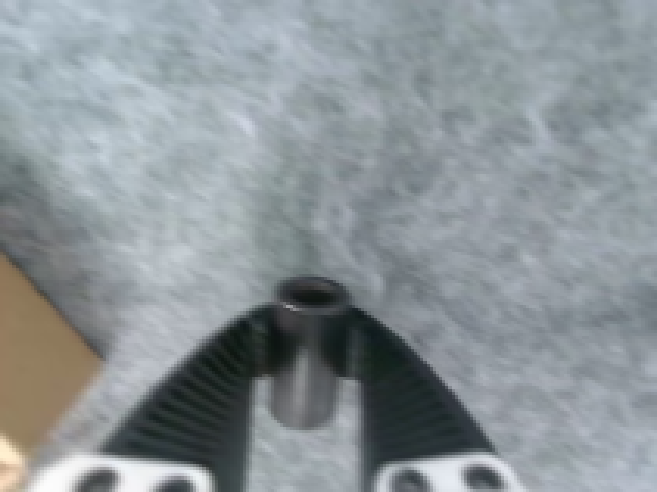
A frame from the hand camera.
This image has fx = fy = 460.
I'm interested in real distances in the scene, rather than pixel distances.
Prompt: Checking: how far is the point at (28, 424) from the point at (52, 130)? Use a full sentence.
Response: The Euclidean distance from the point at (28, 424) to the point at (52, 130) measures 0.072 meters.

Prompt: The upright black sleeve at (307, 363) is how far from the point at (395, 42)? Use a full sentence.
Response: The distance from the point at (395, 42) to the upright black sleeve at (307, 363) is 0.078 meters.

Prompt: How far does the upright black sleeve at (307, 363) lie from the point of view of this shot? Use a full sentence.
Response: The estimated depth of the upright black sleeve at (307, 363) from the camera is 0.112 meters.

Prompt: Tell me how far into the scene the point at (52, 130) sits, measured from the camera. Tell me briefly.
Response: The depth of the point at (52, 130) is 0.119 meters.

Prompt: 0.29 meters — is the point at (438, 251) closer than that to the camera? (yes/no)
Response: Yes.

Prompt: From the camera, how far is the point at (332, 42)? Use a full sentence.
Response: From where the picture was taken, the point at (332, 42) is about 0.108 meters away.

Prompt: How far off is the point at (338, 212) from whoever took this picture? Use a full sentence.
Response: The camera sees the point at (338, 212) at a depth of 0.120 meters.

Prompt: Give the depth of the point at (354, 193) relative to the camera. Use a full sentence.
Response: Measured from the camera, the point at (354, 193) is 0.118 meters away.

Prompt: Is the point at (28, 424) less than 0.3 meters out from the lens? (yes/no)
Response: Yes.

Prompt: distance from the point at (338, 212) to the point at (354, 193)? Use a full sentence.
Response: A string stretched from the point at (338, 212) to the point at (354, 193) would measure 0.007 meters.

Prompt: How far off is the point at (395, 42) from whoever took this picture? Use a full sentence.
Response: In camera coordinates, the point at (395, 42) has a depth of 0.107 meters.

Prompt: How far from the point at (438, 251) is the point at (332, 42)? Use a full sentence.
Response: In the real scene, the point at (332, 42) and the point at (438, 251) are separated by 0.058 meters, point to point.

